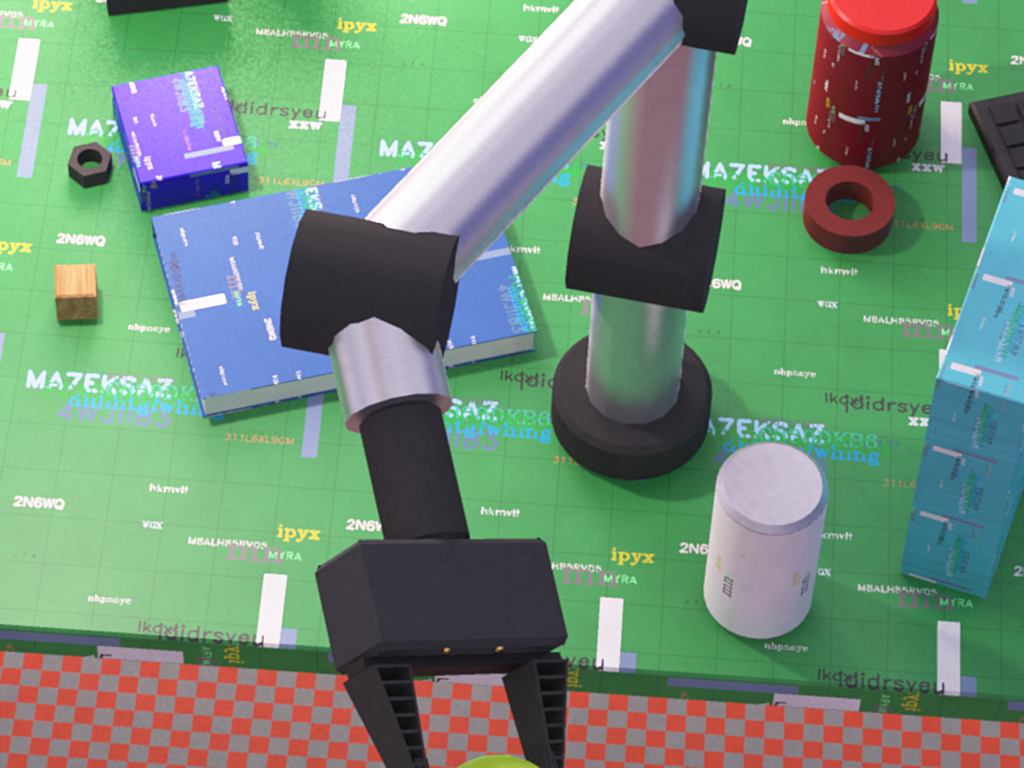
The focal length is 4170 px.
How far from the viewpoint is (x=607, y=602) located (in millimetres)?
2541

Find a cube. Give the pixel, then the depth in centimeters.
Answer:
(76,292), 263.5 centimeters

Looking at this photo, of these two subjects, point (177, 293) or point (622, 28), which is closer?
point (622, 28)

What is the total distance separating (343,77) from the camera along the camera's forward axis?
9.112 ft

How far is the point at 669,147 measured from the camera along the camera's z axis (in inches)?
93.44

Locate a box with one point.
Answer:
(180, 138)

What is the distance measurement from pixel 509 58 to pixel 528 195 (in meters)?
0.563

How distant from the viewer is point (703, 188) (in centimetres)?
245.5

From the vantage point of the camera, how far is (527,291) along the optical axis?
267.7 cm

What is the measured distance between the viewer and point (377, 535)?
8.414 ft

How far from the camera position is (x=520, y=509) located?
101.52 inches

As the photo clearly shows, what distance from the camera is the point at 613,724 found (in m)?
3.351

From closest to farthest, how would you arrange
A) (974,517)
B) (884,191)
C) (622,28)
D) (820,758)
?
(622,28) → (974,517) → (884,191) → (820,758)

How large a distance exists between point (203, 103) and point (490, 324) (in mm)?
253

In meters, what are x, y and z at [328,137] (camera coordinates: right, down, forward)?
(-0.121, -0.162, 2.747)

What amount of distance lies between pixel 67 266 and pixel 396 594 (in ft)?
1.971

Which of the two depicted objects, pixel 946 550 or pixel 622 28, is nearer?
pixel 622 28

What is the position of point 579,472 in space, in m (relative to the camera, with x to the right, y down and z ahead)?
(0.042, 0.055, 2.596)

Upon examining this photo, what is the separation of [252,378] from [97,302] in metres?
0.125
